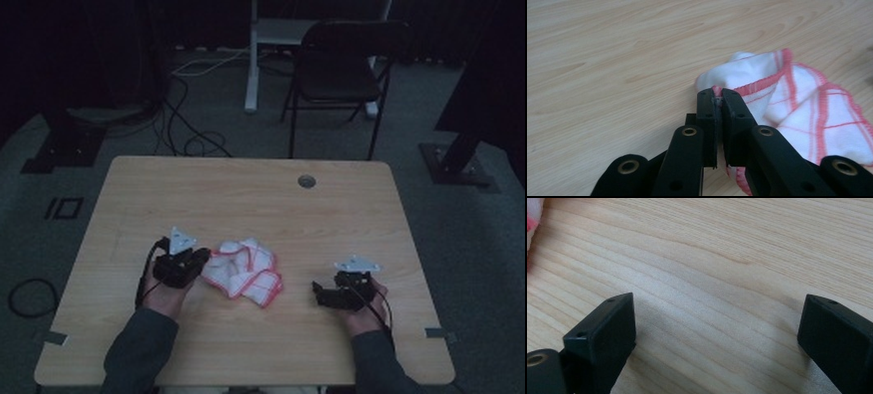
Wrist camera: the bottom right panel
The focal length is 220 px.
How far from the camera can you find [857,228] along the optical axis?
0.448ft

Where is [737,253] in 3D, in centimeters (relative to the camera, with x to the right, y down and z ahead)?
(2.2, -2.5, 12.6)

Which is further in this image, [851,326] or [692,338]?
[692,338]

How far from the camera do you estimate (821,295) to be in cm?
11.4

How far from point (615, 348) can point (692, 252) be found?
7.3 cm

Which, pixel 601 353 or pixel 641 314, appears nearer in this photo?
pixel 601 353

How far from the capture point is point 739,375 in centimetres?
9.5

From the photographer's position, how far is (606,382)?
2.68 inches

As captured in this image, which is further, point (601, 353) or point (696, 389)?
point (696, 389)

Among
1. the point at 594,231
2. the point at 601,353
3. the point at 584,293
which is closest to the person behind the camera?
the point at 601,353

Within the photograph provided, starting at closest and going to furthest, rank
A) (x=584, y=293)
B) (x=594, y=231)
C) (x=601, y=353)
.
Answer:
(x=601, y=353), (x=584, y=293), (x=594, y=231)

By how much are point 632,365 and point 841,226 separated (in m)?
0.147

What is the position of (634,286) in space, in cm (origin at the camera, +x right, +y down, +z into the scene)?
(-3.5, -0.5, 11.5)

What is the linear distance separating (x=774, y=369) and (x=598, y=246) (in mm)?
117

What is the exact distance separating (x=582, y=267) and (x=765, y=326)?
10.4 centimetres

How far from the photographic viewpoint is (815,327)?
81 mm

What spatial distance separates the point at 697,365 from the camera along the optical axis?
0.096 metres

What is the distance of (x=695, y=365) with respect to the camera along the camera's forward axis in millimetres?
96

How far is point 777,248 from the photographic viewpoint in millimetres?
128

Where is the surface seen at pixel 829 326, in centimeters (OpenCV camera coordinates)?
(4.4, 1.0, 7.4)

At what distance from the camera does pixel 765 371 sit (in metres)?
0.095

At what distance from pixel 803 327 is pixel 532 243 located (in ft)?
0.517

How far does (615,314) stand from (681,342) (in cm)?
3.7
